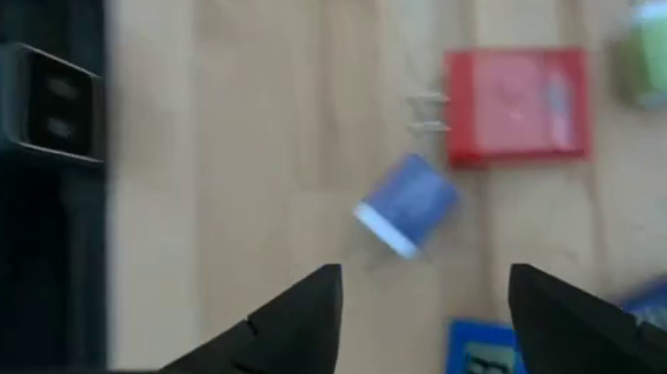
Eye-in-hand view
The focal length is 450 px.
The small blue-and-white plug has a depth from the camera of seven inches.
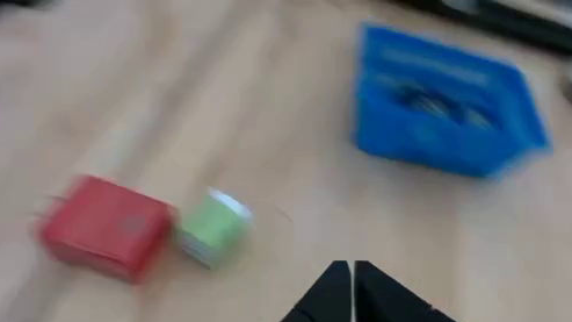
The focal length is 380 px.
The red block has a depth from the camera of eight inches.
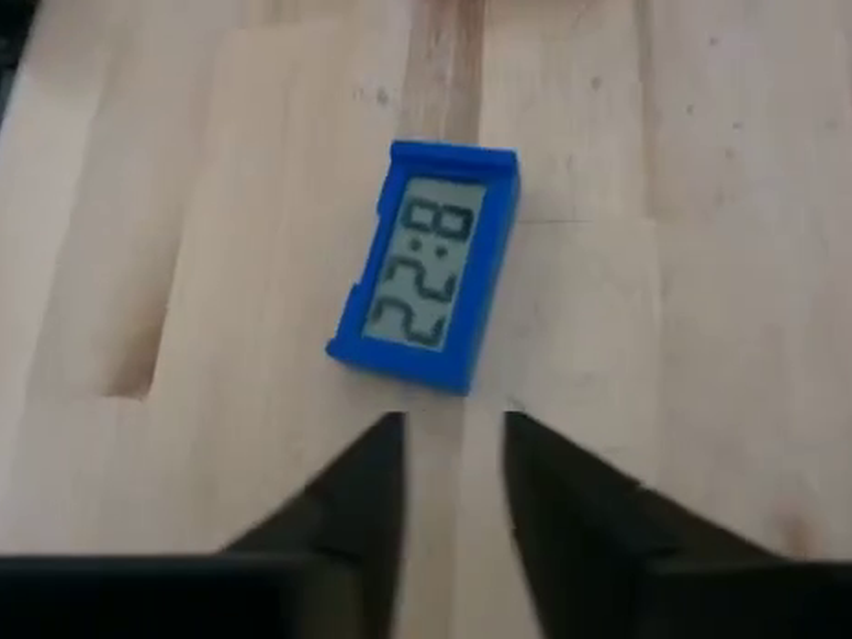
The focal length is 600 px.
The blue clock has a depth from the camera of six inches.
